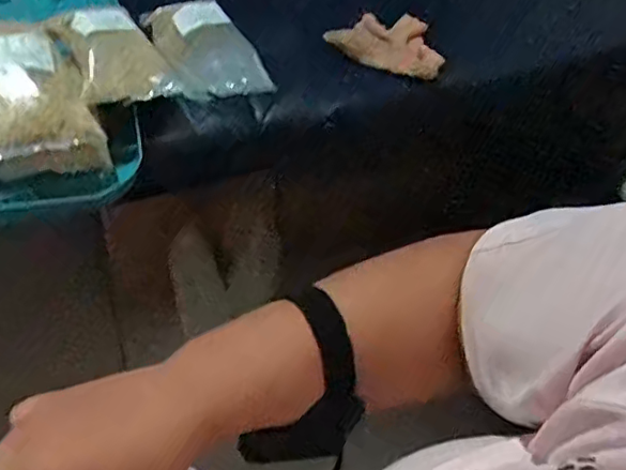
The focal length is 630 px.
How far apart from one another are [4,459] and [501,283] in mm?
285

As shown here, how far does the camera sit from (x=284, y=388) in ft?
1.25

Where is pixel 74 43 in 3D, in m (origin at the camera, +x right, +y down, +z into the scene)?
(-0.224, -0.180, 0.587)

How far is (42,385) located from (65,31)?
74.0 centimetres

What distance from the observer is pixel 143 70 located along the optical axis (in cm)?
59.9

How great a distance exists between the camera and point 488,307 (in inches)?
14.19

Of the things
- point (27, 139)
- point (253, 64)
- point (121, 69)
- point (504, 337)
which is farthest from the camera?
point (253, 64)

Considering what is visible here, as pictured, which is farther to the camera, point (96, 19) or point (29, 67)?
point (96, 19)

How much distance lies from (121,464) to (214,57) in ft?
1.40

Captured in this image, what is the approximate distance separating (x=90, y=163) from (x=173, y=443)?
0.854 feet

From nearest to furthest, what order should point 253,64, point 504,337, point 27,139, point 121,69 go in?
point 504,337 < point 27,139 < point 121,69 < point 253,64

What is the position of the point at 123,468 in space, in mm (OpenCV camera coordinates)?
(-104, 128, 353)

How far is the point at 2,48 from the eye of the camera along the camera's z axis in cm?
52.6

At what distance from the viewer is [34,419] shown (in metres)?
0.36

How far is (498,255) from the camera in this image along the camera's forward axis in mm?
353

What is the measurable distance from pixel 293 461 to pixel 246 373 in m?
0.11

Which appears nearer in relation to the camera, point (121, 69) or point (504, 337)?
point (504, 337)

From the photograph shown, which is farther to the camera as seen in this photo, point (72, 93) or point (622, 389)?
point (72, 93)

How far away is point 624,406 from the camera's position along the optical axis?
0.23m

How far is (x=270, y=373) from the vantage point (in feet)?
1.23

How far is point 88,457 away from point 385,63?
509 mm

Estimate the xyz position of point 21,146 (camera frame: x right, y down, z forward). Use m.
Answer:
(-0.229, -0.070, 0.494)

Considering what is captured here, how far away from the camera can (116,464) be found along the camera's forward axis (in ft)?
1.15
